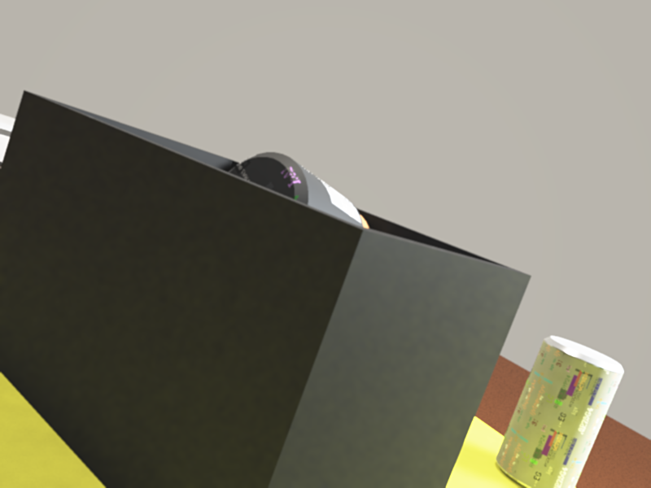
Q1. I want to know how far the can seen at 558,415 is from the camera. Report lengths in inches.
A1. 19.4 inches or so.

Q2. I want to know how far point 124,443 is from the camera. Report lengths in inches.
A2. 12.0 inches or so.

Q3. I want to know how far point 85,117 is from the camera. Report lengths in inches.
A3. 14.4 inches or so.

Q4. I want to know how far point 201,184 is from the camera. Report lengths in inches.
A4. 11.6 inches or so.

Q5. I want to know how far point 41,357 is from the camera. Report lengths in inches.
A5. 14.2 inches or so.

Q6. I want to know how far point 89,468 is from the camera. Report lengths in inches.
A6. 12.5 inches or so.

